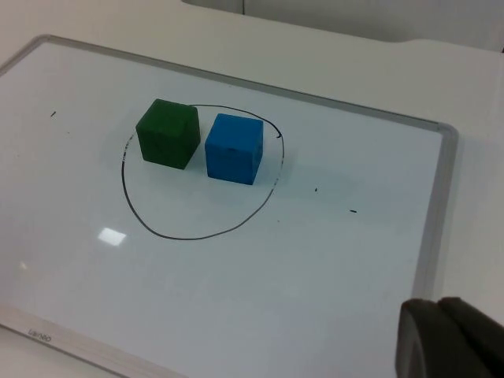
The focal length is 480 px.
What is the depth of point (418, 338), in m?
0.102
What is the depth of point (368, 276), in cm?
43.0
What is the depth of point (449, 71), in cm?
65.6
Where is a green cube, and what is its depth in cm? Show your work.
Location: (167, 132)
Endpoints: (161, 164), (175, 102)
Apparent size = √((175 − 161)² + (164 − 102)²) = 64 px
Real size ≈ 6.7 cm
Distance = focal length × real size / apparent size = 480 × 6.7 / 64 = 50.2 cm
